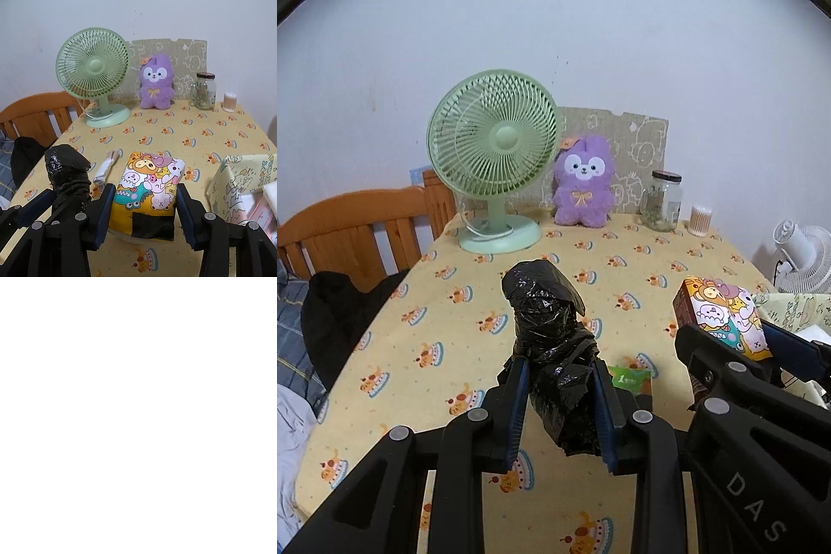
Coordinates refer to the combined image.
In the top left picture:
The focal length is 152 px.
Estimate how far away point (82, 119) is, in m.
0.576
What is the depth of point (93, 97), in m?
0.419
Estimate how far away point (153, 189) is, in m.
0.110
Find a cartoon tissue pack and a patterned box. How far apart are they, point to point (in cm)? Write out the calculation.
Cartoon tissue pack: pixel (148, 183), depth ≈ 11.3 cm
Patterned box: pixel (232, 181), depth ≈ 15.1 cm
Gap in the image plane ≈ 9.8 cm
Depth gap = 15.1 - 11.3 = 3.8 cm
Distance = sqrt(gap in the image plane^2 + depth gap^2) = sqrt(9.8^2 + 3.8^2) = 10.5 cm
